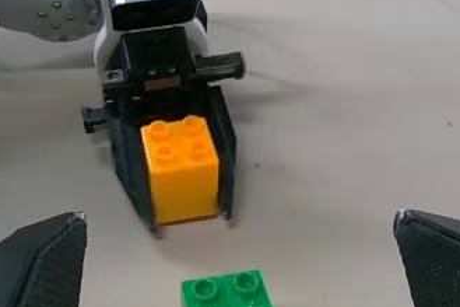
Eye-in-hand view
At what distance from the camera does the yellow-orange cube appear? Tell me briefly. The estimated depth of the yellow-orange cube from the camera is 25.3 cm.
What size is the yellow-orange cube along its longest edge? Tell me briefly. End to end, the yellow-orange cube spans about 4.6 cm.
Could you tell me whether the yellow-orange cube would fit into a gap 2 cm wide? No.
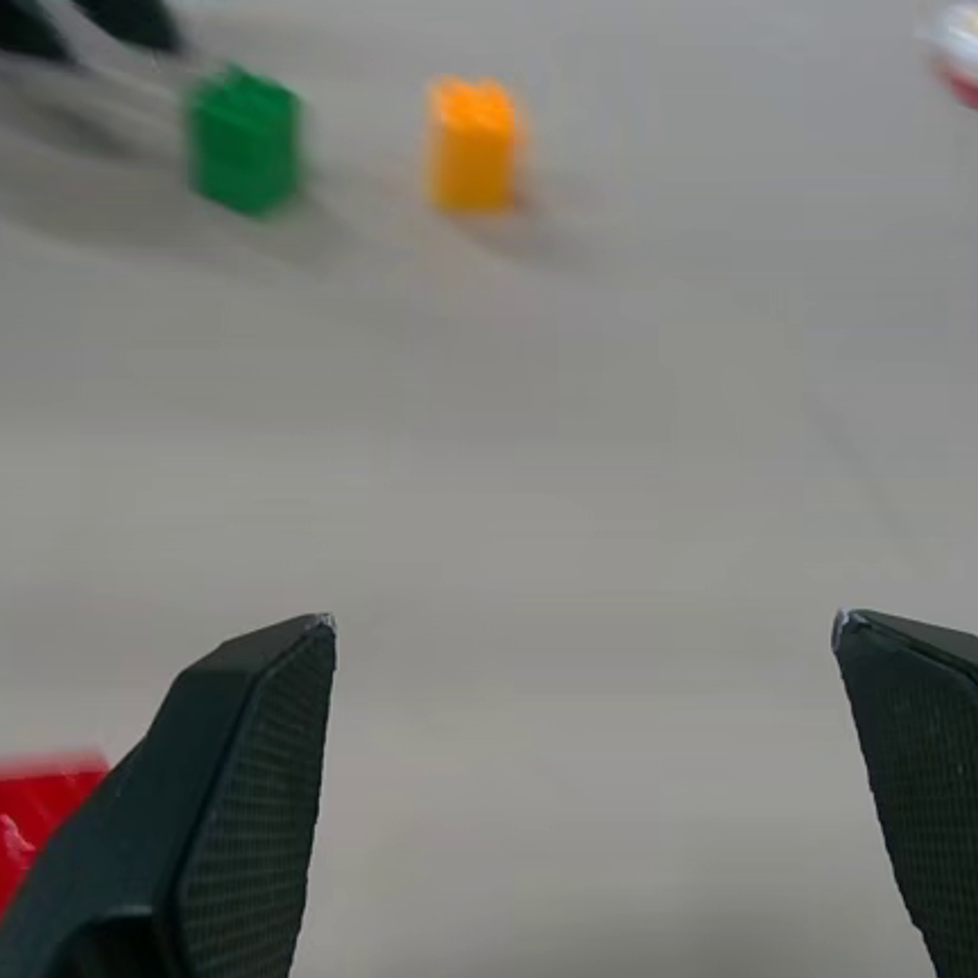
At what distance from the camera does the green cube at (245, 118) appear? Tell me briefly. The estimated depth of the green cube at (245, 118) from the camera is 30.6 cm.
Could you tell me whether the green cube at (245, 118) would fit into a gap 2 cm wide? No.
